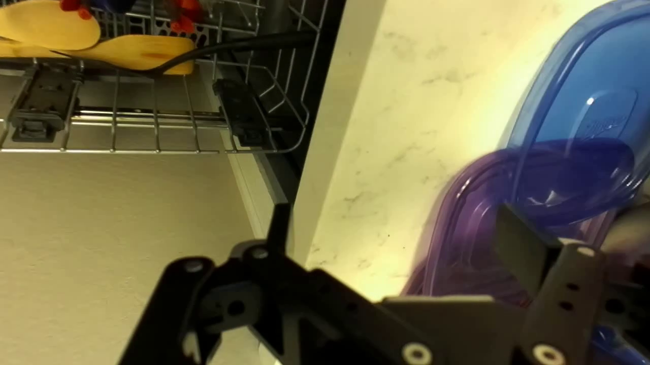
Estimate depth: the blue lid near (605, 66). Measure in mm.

approximately 243 mm

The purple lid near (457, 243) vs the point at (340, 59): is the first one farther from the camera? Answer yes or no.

yes

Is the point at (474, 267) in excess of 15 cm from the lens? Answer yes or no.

yes

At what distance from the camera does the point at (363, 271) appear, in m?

approximately 0.289 m

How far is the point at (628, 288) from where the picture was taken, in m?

approximately 0.112 m

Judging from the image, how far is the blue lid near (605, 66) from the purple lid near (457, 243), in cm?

approximately 15.6 cm

